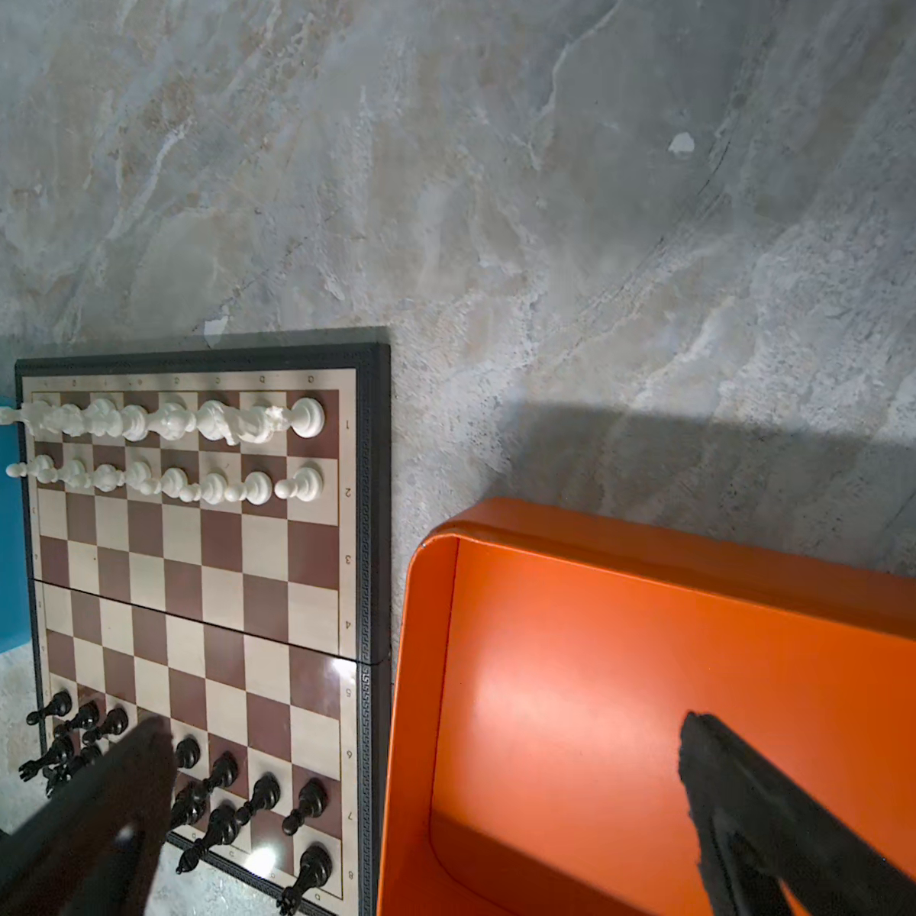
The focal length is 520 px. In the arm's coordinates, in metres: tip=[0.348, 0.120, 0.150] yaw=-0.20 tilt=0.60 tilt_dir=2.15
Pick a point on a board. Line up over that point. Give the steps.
Board: at (212, 615)
Going straight down, the gripper lands at: (557, 559)
Offset right in the picture ≈ -0.191 m
Offset up in the picture ≈ -0.049 m
Picture right, in the arm's axes = (cos(yaw), sin(yaw)) = (cos(-0.20), sin(-0.20)) = (0.980, -0.199)
Picture up, in the arm's axes = (-sin(yaw), cos(yaw)) = (0.199, 0.980)
Move = offset right * picture right + offset up * picture up = -0.191 * (0.980, -0.199) + (-0.049) * (0.199, 0.980) = (-0.197, -0.010) m
Goal = tip + move = (0.348, 0.120) + (-0.197, -0.010) = (0.151, 0.110) m
Distance to move = sqrt((-0.197)^2 + (-0.010)^2) = 0.197 m
Lined up before the move (within 0.02 m)? 0.197 >= 0.02, so no
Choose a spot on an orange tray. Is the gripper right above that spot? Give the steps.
Orange tray: at (583, 627)
Going straight down, the gripper lands at: (557, 559)
Offset right in the picture ≈ 0.010 m
Offset up in the picture ≈ -0.026 m
Picture right, in the arm's axes = (cos(yaw), sin(yaw)) = (cos(-0.20), sin(-0.20)) = (0.980, -0.199)
Picture up, in the arm's axes = (-sin(yaw), cos(yaw)) = (0.199, 0.980)
Move = offset right * picture right + offset up * picture up = 0.010 * (0.980, -0.199) + (-0.026) * (0.199, 0.980) = (0.005, -0.027) m
Goal = tip + move = (0.348, 0.120) + (0.005, -0.027) = (0.353, 0.093) m
Distance to move = sqrt(0.005^2 + (-0.027)^2) = 0.027 m
Lined up (within 0.02 m)? 0.027 >= 0.02, so no
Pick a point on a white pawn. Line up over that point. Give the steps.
White pawn: at (298, 488)
Going straight down, the gripper lands at: (557, 559)
Offset right in the picture ≈ -0.119 m
Offset up in the picture ≈ 0.025 m
Picture right, in the arm's axes = (cos(yaw), sin(yaw)) = (cos(-0.20), sin(-0.20)) = (0.980, -0.199)
Picture up, in the arm's axes = (-sin(yaw), cos(yaw)) = (0.199, 0.980)
Move = offset right * picture right + offset up * picture up = -0.119 * (0.980, -0.199) + 0.025 * (0.199, 0.980) = (-0.112, 0.048) m
Goal = tip + move = (0.348, 0.120) + (-0.112, 0.048) = (0.236, 0.168) m
Distance to move = sqrt((-0.112)^2 + 0.048^2) = 0.122 m
Lined up before the move (within 0.02 m)? 0.122 >= 0.02, so no
